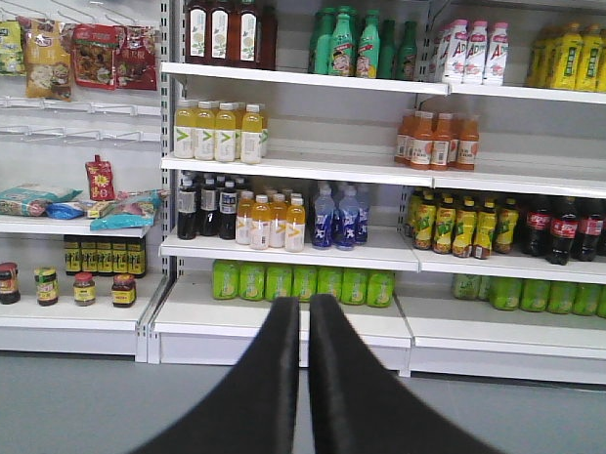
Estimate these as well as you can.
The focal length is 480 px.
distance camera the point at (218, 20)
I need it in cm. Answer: 144.4 cm
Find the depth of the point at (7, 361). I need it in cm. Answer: 165.3 cm
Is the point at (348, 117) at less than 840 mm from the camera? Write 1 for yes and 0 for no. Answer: 0
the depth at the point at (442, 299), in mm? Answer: 1963 mm
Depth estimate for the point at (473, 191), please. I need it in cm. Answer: 180.6 cm
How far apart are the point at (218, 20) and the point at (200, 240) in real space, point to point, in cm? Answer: 72.8 cm
